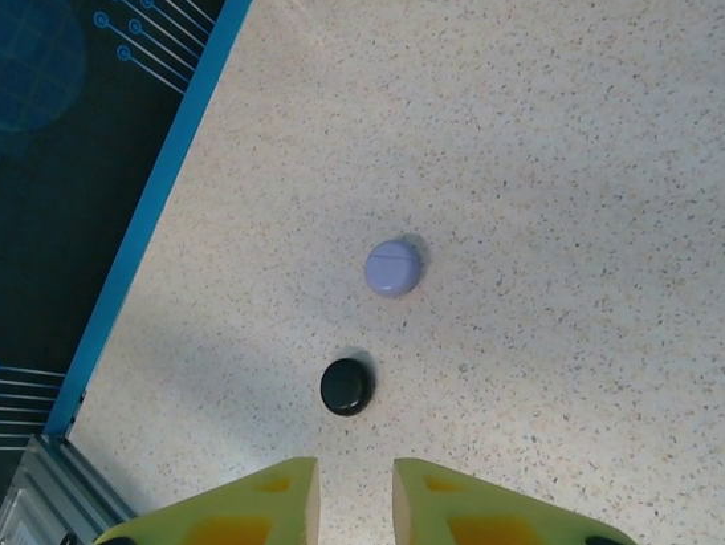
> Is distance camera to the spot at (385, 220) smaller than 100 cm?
yep
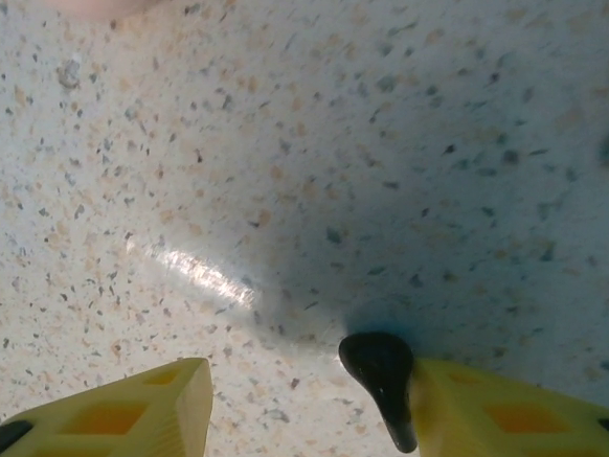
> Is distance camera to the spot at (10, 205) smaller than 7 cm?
nope
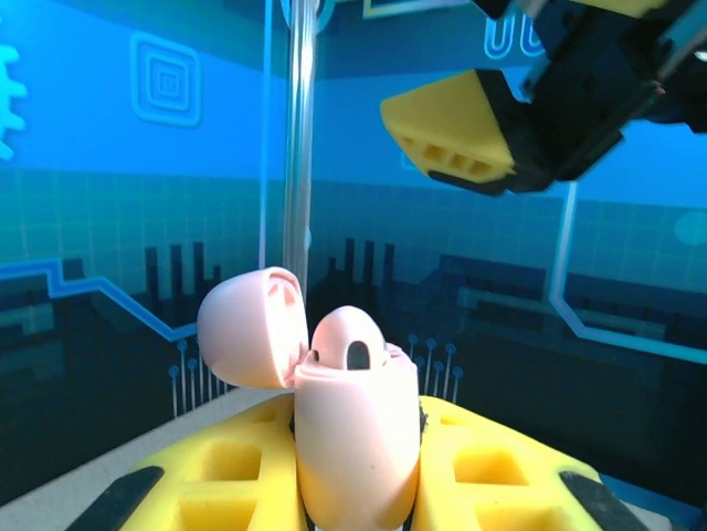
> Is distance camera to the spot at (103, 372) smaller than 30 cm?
nope
